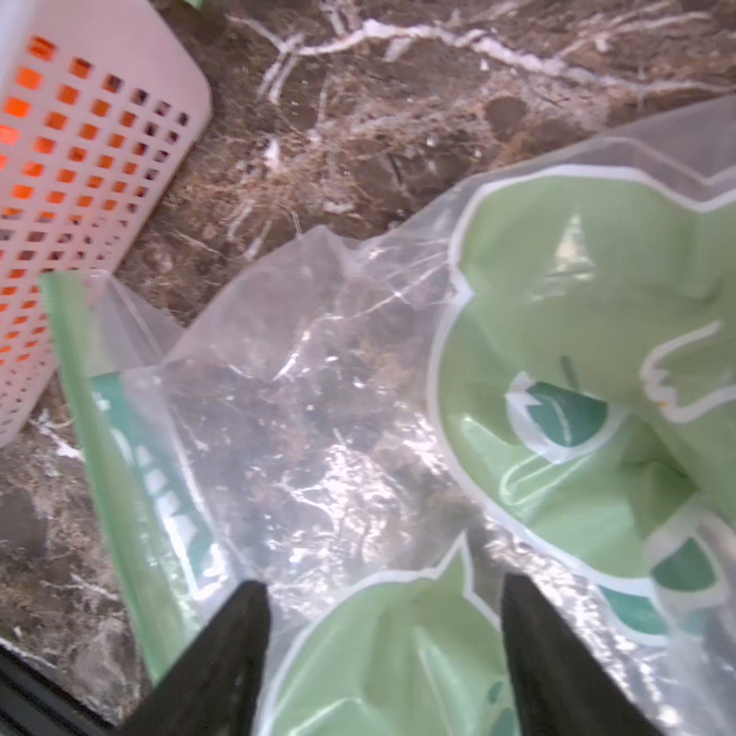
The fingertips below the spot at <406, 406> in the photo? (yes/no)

Yes

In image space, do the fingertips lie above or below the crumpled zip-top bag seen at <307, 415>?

Below

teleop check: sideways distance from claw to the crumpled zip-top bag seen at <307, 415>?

Left by 4.0 cm

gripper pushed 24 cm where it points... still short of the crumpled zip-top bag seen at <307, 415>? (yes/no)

No

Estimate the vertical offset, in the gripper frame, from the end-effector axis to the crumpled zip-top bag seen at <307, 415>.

Down by 2.5 cm

